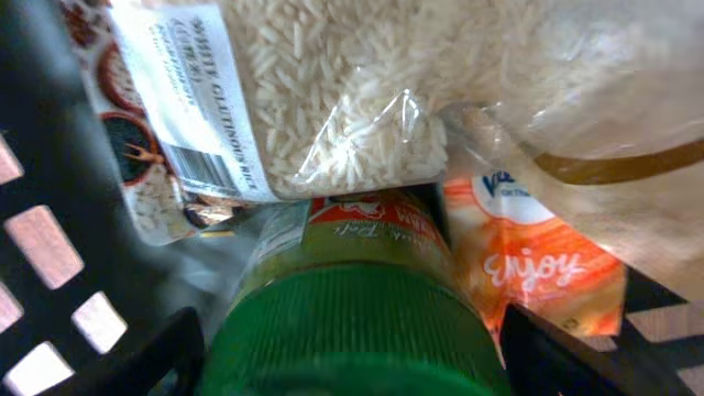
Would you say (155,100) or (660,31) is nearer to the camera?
(660,31)

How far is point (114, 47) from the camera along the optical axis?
9.0 cm

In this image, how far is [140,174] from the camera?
0.11 m

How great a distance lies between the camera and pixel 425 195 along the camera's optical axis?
107 mm

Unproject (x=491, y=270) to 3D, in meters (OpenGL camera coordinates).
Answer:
(0.042, -0.022, -0.109)

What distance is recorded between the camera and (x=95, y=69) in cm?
9.2

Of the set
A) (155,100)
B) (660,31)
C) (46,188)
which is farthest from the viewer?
(46,188)

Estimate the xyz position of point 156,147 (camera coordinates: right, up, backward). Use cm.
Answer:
(-5.8, 1.5, -10.5)

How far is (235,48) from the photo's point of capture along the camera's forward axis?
7.0 centimetres

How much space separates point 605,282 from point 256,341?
0.349 feet

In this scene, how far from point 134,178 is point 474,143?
0.321 feet

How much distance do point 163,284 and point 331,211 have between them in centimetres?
9.1

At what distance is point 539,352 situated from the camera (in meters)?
0.08

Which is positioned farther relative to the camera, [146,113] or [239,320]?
[146,113]

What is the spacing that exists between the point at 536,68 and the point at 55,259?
14.4cm

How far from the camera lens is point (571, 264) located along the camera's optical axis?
107 millimetres

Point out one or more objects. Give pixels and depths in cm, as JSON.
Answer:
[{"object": "orange pouch", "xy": [528, 264], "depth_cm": 10.7}, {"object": "rice bag", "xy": [329, 99], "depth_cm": 7.5}]

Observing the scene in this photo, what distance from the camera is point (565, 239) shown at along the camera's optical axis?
0.10 metres
